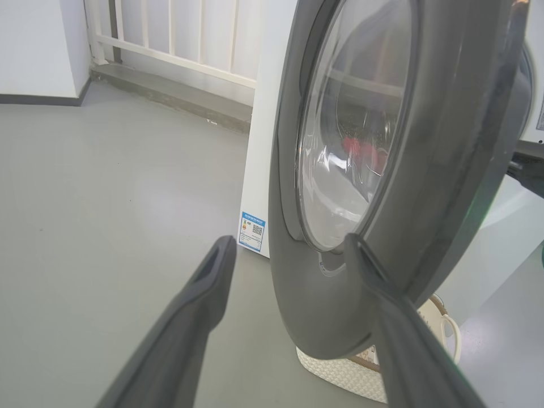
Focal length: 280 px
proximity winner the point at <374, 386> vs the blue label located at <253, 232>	point at <374, 386>
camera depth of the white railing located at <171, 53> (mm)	1619
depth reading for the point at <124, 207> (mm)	909
